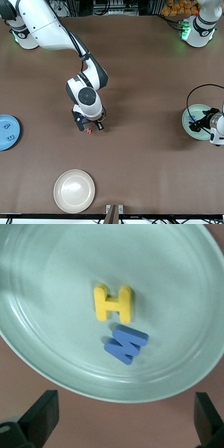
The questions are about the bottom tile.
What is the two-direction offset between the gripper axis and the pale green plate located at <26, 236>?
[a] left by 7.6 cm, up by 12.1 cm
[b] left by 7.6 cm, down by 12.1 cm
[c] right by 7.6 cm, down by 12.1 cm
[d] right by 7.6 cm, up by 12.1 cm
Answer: a
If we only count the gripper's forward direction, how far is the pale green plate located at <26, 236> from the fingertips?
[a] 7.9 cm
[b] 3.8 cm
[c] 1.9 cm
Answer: c
